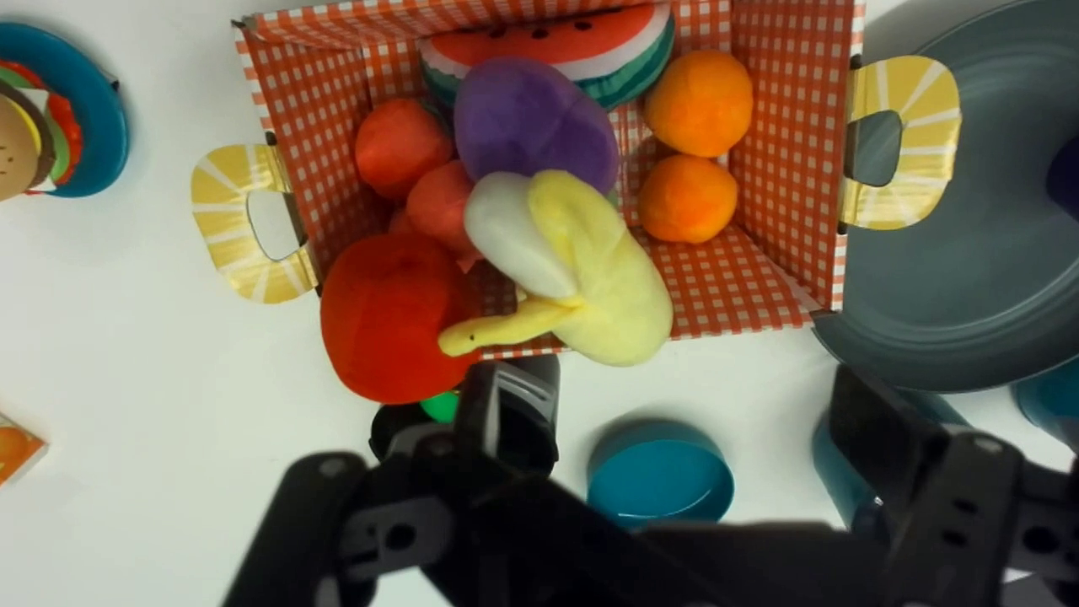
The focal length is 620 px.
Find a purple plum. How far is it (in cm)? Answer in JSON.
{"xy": [531, 126], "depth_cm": 26.0}
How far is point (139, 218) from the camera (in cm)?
39.7
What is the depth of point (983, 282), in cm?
41.2
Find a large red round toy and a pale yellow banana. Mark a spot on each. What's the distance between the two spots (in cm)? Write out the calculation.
Large red round toy: at (388, 320), depth ≈ 26.5 cm
Pale yellow banana: at (619, 296), depth ≈ 26.0 cm
Offset across the image ≈ 9.9 cm
Depth offset = 26.5 - 26.0 = 0.5 cm
Total distance = √(offset across the image² + depth offset²) = √(9.9² + 0.5²) = 9.9 cm
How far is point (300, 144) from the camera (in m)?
0.292
